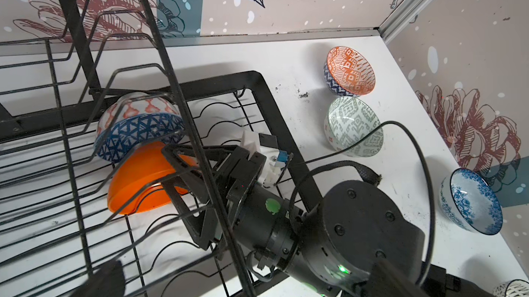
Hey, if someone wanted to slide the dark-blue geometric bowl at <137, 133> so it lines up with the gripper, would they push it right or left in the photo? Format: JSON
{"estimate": "right"}
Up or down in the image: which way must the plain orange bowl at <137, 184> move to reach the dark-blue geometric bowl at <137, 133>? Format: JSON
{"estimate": "up"}
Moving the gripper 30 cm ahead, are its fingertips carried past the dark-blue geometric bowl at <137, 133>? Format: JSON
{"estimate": true}
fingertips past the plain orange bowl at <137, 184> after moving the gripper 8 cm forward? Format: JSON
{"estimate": false}
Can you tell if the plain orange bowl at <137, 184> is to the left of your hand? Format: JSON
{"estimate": true}
